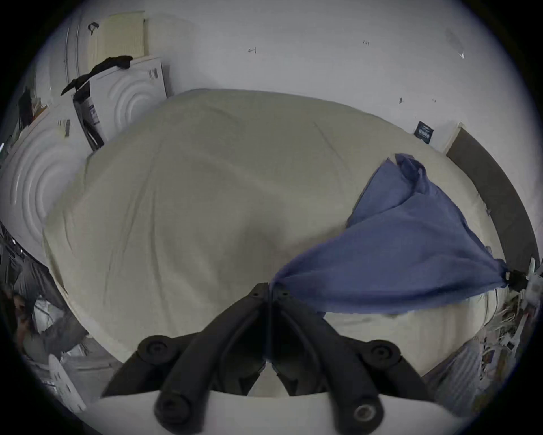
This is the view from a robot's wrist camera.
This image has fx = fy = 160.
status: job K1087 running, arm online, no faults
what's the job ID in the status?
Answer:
K1087
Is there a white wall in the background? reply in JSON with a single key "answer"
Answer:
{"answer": "yes"}
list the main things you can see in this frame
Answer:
gripper, blue cloth, pale sheet-like covering, white wall, white robot arm parts
Say whether the surface at [257, 215] is located less than 0.1 m from the camera that shot this. Reply YES or NO.
Answer:
NO
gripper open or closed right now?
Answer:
closed, pinching the cloth
Depth reading at the point near [411, 251]? Reply in plain English.
Answer:
The camera sees the point near [411, 251] at a depth of 0.186 m.
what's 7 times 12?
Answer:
84
